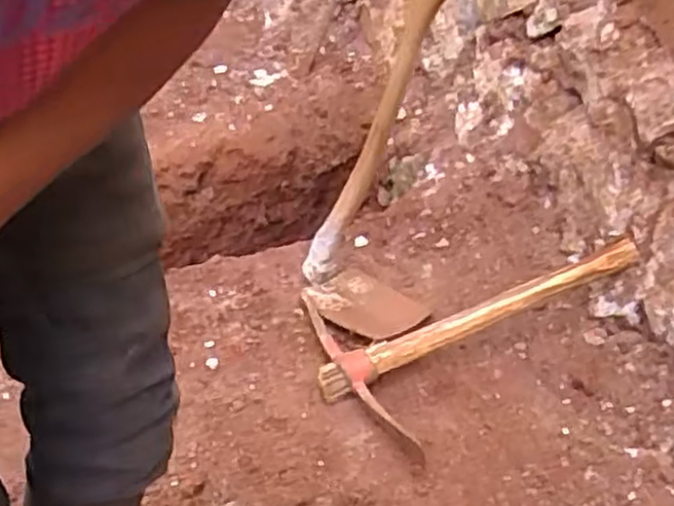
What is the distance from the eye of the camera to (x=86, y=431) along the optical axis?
612 millimetres

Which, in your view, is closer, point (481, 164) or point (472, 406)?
point (472, 406)

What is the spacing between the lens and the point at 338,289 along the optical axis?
5.023 ft

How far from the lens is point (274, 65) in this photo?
6.899 ft

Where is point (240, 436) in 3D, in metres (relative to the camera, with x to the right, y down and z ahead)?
(-0.152, 0.292, 1.215)

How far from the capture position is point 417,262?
1.644 meters

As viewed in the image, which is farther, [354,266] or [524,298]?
[354,266]

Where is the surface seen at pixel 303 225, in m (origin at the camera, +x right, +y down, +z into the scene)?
(-0.086, -0.066, 2.028)

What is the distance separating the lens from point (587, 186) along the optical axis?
1571 millimetres

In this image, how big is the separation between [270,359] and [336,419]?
182mm

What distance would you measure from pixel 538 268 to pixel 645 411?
390mm

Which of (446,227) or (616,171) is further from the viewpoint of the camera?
(446,227)

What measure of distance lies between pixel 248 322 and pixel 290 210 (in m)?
0.570

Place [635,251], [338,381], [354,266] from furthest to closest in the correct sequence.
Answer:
[354,266]
[635,251]
[338,381]

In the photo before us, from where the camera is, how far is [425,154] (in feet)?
6.251

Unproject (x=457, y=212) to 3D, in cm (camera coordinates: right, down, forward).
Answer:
(26.5, -8.5, 172.5)

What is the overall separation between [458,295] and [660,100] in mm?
487

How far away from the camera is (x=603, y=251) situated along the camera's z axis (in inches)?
56.32

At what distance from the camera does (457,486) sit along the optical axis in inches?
45.11

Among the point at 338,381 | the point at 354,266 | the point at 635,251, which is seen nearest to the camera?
the point at 338,381

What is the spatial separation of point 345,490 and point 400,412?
0.559ft

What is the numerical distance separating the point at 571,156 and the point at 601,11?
273 millimetres

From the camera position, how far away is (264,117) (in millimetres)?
1930
